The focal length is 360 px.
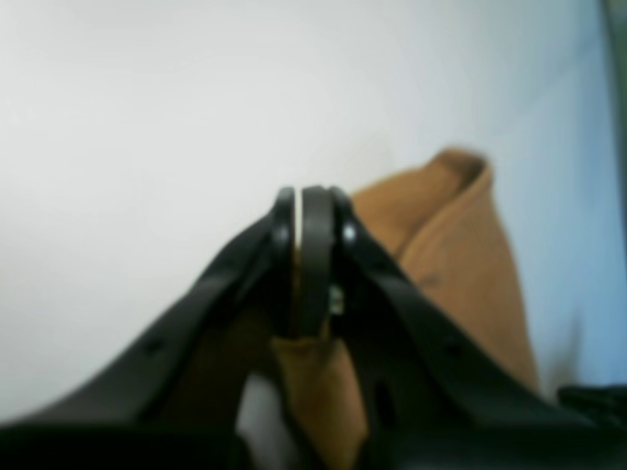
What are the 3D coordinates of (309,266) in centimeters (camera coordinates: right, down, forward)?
(-0.1, 0.8, 9.6)

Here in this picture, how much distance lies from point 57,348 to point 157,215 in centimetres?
4.8

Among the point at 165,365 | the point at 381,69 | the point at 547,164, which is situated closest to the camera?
the point at 165,365

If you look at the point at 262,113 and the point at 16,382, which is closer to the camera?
the point at 16,382

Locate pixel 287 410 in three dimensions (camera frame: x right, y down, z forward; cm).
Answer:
(-1.1, 7.2, 14.4)

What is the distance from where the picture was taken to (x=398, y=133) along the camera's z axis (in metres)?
0.202

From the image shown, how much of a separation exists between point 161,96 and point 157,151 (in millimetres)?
19

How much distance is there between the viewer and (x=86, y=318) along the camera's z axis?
104 millimetres

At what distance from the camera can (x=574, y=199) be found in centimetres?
36.1

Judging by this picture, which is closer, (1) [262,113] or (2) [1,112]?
(2) [1,112]

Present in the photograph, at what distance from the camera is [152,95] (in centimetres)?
11.9

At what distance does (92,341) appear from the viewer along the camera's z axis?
0.104 m

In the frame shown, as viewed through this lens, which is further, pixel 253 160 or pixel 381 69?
pixel 381 69

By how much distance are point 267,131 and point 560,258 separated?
0.317 m

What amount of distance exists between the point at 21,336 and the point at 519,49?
376 millimetres

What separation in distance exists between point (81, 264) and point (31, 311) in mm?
17

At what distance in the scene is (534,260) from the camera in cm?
30.1

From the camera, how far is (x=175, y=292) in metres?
0.120

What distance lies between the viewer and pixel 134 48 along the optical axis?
0.381 ft

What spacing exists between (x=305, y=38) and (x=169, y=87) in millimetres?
72

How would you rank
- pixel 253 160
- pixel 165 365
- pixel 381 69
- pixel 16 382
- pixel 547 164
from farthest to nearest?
pixel 547 164 → pixel 381 69 → pixel 253 160 → pixel 16 382 → pixel 165 365

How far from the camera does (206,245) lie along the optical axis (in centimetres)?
12.8

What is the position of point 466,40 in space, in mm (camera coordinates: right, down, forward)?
(107, -137, 251)
